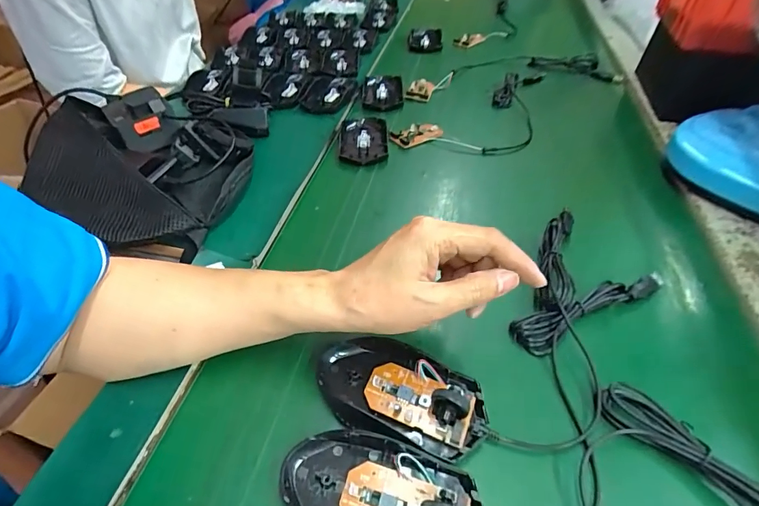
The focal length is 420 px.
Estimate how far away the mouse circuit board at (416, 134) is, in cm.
54.5
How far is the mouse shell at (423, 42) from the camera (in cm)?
80.3
